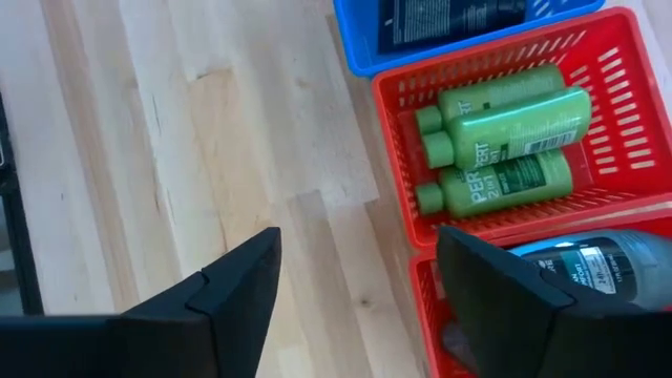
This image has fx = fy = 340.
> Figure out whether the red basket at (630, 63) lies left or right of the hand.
Right.
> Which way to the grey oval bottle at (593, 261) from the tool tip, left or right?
Right.
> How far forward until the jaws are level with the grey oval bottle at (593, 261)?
Around 55 mm.
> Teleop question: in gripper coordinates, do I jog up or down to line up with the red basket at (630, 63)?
Up.
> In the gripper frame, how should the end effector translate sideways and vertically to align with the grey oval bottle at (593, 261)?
124 mm to the right / 42 mm down.
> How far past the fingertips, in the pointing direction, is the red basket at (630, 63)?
Around 115 mm.
